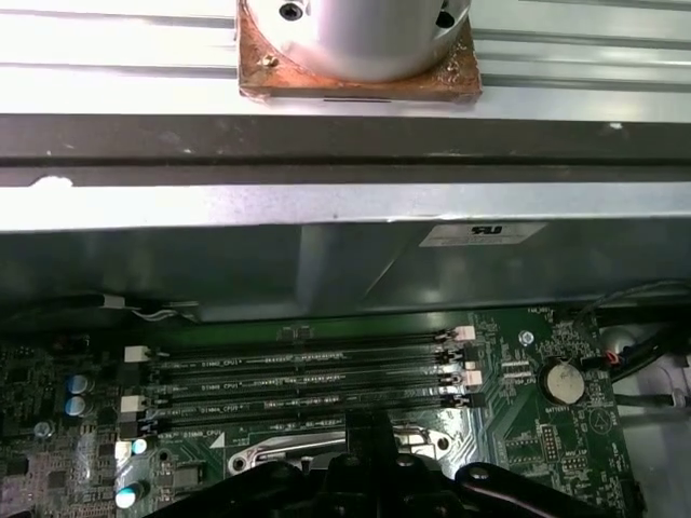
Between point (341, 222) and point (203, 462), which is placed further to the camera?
point (203, 462)

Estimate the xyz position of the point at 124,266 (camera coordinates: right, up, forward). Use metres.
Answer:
(-0.064, -0.001, 0.126)

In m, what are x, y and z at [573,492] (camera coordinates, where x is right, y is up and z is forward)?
(0.111, -0.110, 0.204)

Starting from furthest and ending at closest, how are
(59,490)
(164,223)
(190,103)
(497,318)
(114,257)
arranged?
(190,103) → (497,318) → (59,490) → (114,257) → (164,223)

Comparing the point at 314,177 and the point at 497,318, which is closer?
the point at 314,177

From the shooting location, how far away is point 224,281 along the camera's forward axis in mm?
149

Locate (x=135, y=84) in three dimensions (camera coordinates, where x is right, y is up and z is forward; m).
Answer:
(-0.125, 0.108, 0.256)

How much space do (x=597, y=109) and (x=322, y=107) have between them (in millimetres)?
194

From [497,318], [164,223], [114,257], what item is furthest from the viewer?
[497,318]

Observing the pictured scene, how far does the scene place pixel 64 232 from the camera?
0.06 metres

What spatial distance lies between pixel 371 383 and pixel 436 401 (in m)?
0.03

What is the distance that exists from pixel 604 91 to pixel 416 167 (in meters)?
0.31

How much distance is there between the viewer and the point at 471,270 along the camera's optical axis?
0.15m

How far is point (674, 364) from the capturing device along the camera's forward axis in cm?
24.6

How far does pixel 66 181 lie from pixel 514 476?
0.370ft

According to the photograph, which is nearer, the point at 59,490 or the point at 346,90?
the point at 59,490

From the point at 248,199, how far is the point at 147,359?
147 millimetres

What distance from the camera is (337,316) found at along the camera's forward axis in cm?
20.4

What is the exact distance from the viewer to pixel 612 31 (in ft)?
1.05

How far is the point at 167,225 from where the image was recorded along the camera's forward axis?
2.47 inches

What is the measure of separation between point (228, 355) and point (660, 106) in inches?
13.43

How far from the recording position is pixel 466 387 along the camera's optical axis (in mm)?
195

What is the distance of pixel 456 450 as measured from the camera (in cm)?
20.1
